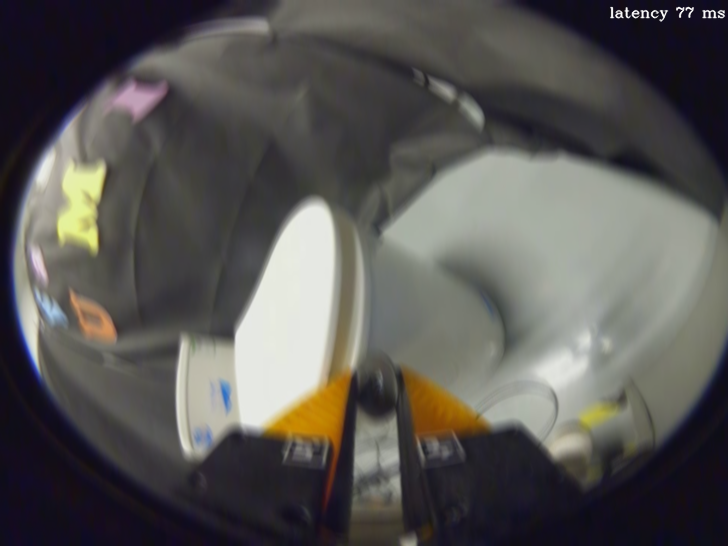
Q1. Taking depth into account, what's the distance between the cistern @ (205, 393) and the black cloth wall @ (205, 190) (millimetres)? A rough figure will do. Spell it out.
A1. seven hundred thirty-five millimetres

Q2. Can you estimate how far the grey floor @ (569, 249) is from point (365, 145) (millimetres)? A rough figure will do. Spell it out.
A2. seven hundred thirty-nine millimetres

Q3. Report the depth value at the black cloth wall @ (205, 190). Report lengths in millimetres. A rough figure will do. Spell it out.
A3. six hundred eighty-six millimetres

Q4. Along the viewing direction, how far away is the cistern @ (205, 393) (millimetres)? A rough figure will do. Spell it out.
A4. three hundred seventy-four millimetres

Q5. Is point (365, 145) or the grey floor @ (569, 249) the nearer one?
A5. the grey floor @ (569, 249)

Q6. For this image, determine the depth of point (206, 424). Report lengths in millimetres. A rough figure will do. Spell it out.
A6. three hundred eight millimetres

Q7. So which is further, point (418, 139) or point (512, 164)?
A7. point (418, 139)

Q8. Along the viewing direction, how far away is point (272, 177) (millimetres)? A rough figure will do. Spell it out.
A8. seven hundred eighty-eight millimetres

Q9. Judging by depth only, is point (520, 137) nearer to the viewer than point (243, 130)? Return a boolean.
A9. true

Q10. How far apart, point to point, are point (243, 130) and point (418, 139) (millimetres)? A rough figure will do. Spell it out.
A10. six hundred six millimetres

